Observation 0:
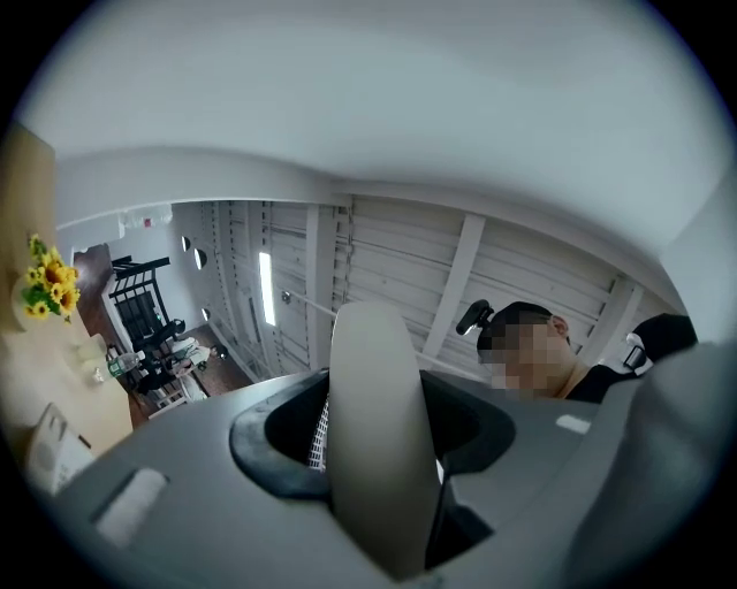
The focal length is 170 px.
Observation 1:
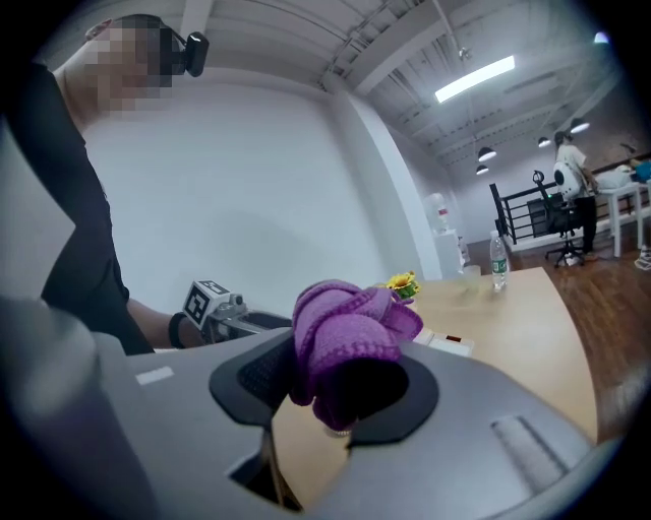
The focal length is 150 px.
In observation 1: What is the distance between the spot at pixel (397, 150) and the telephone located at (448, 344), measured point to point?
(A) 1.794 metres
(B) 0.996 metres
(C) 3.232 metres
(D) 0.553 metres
A
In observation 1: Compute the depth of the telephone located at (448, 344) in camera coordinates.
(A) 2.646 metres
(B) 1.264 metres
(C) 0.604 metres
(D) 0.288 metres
D
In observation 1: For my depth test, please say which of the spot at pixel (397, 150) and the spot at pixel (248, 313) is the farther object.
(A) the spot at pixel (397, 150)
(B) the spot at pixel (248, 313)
A
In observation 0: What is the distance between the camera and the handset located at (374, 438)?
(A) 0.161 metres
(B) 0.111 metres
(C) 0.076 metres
C
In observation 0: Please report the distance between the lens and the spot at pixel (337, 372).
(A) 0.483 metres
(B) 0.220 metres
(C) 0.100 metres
C
